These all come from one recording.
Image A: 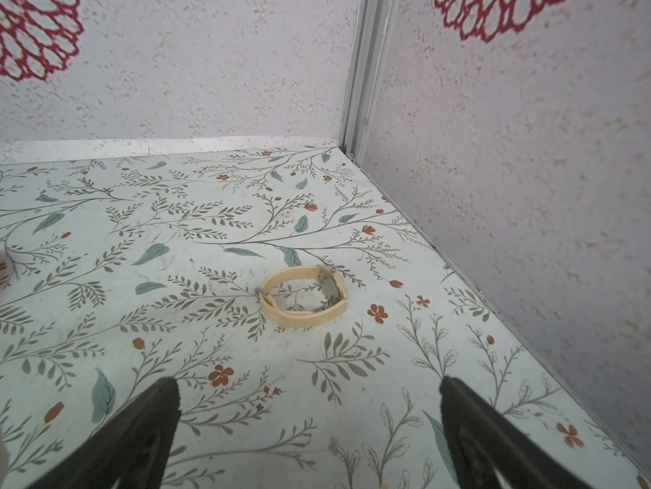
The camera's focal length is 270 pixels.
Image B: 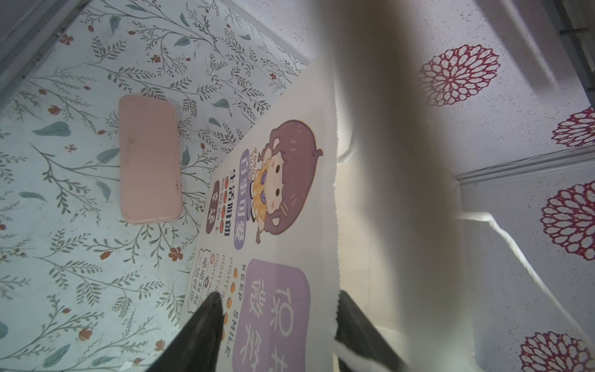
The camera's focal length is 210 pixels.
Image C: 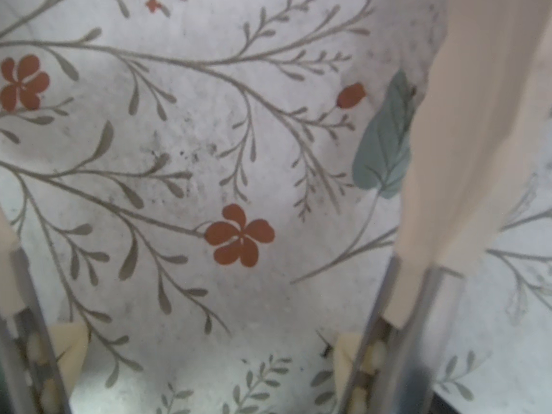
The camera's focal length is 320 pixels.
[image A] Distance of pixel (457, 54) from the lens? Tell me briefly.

Roughly 31.6 cm.

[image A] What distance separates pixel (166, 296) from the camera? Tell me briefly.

Estimated at 21.5 cm.

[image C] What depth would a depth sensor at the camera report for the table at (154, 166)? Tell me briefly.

Looks like 8.9 cm.

